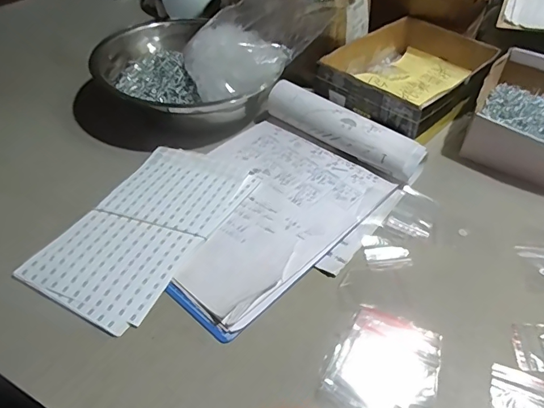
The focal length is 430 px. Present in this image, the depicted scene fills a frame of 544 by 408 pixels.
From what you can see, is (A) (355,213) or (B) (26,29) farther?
(B) (26,29)

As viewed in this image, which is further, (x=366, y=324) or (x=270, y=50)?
(x=270, y=50)

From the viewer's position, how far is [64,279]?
0.421 metres

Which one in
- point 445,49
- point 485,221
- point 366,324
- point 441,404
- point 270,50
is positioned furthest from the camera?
point 445,49

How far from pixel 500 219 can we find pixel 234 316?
1.052 ft

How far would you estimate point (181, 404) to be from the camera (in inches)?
13.36

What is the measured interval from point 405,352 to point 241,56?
1.359ft

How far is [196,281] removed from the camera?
0.416 meters

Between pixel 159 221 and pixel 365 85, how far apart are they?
0.309 m

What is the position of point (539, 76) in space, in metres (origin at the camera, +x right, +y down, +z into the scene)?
(0.428, -0.204, 0.664)

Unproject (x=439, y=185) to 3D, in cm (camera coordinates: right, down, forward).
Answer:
(20.5, -2.2, 51.4)

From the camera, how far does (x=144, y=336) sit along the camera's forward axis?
0.383 m

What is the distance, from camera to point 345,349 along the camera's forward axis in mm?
369

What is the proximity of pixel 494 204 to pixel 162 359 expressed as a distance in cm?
39.7

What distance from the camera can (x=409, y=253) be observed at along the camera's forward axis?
448 mm

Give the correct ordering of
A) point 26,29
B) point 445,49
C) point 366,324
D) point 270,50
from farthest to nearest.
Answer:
point 26,29
point 445,49
point 270,50
point 366,324

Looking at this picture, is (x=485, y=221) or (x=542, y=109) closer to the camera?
(x=485, y=221)

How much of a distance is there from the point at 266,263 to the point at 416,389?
178 millimetres

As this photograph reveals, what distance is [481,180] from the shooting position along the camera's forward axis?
1.692 ft

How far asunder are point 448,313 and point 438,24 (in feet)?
1.705

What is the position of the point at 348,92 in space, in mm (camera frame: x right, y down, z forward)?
(103, -149, 582)

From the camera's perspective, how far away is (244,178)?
1.688 feet

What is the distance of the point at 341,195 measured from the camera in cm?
49.5
